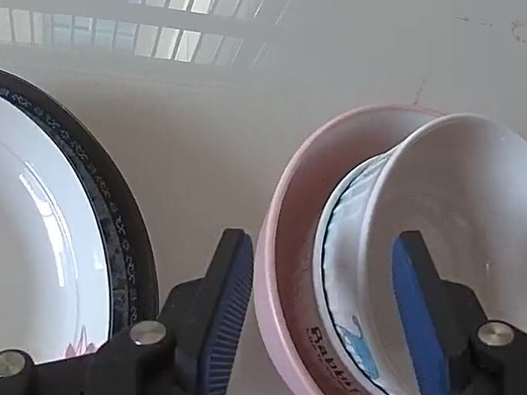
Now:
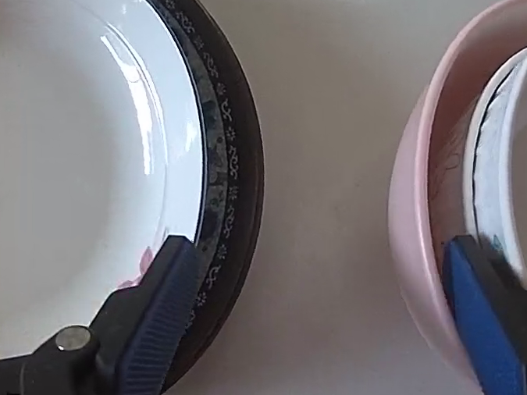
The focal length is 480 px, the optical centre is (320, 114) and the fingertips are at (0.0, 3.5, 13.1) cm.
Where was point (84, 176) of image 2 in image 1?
[7, 288]
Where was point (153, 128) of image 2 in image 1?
[61, 245]
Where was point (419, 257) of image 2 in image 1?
[282, 349]
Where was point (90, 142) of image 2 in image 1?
[8, 258]
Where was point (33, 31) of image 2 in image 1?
out of view
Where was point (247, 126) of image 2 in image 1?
[138, 238]
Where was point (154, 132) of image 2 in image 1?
[64, 249]
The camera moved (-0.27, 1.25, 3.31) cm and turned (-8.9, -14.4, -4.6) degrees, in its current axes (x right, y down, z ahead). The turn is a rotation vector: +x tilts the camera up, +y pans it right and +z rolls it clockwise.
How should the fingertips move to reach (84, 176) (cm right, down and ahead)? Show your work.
In image 1: (7, 288)
Lens distortion: too large to triangulate
Depth ≈ 15.9 cm
Right of the camera ≈ -8.6 cm
Down from the camera ≈ 2.3 cm
From the fingertips = (right, down, depth) - fingertips = (-8.6, 2.3, 15.9) - (0.0, 3.5, 13.1) = (-8.6, -1.2, 2.8) cm
Would closing now pinch that exact spot? no
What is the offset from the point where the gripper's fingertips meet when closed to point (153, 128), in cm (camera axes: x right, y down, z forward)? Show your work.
In image 1: (61, 245)
Lens distortion: too large to triangulate
Depth ≈ 16.0 cm
Right of the camera ≈ -5.8 cm
Down from the camera ≈ 0.5 cm
From the fingertips = (right, down, depth) - fingertips = (-5.8, 0.5, 16.0) - (0.0, 3.5, 13.1) = (-5.8, -3.0, 2.9) cm
Would closing now pinch that exact spot? no
